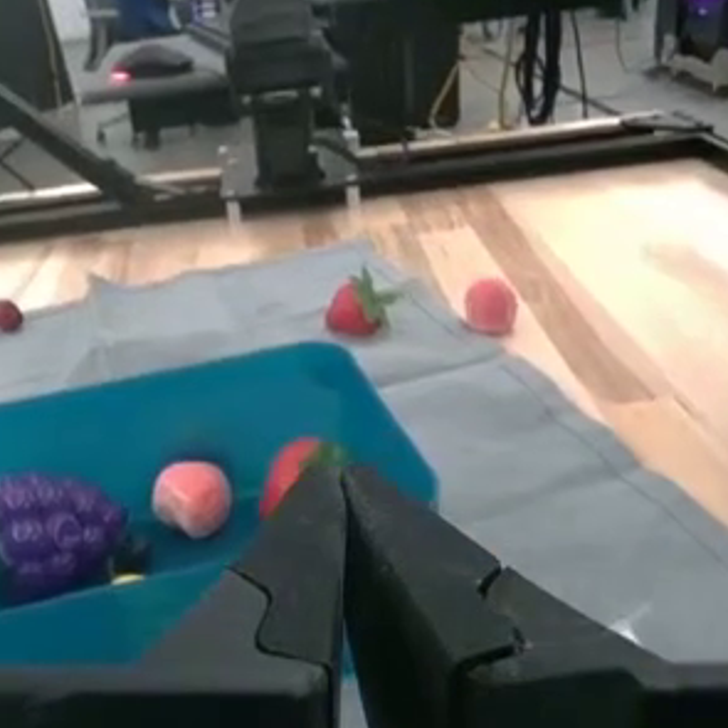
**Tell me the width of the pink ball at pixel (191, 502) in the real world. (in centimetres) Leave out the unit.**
3.1

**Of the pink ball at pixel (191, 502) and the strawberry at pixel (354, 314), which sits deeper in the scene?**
strawberry

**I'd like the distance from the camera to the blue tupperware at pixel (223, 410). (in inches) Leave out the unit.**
13.8

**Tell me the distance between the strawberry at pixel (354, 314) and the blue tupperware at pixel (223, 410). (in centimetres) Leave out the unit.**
16.1

